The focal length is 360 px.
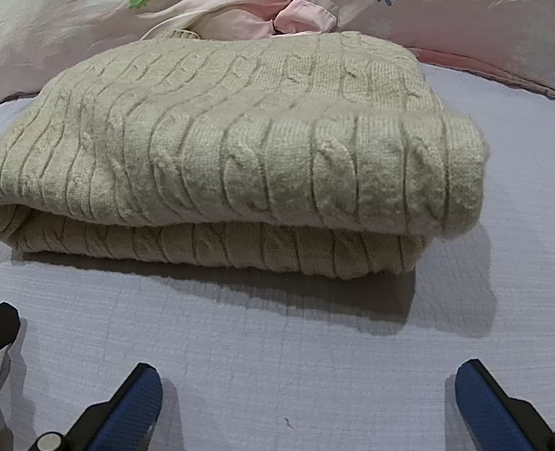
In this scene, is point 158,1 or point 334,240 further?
point 158,1

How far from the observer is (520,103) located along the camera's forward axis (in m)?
0.26

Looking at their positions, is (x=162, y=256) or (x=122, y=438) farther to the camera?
(x=162, y=256)

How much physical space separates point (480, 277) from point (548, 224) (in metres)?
0.07

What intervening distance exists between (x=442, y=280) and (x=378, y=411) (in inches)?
2.49

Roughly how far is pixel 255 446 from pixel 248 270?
0.233ft

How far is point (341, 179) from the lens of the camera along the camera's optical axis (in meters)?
0.10

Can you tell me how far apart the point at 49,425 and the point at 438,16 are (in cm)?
38.4

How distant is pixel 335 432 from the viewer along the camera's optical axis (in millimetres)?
99

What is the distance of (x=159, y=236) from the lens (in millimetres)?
140

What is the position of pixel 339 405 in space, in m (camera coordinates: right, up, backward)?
(0.020, -0.059, -0.106)

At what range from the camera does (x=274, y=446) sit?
97 mm

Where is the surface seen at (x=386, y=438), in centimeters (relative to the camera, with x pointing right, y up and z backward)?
(3.4, -6.8, -9.6)

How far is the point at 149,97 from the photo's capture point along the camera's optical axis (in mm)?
134

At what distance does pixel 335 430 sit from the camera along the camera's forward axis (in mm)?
100

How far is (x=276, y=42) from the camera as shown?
0.18 m

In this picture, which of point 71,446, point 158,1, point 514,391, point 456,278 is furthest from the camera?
point 158,1
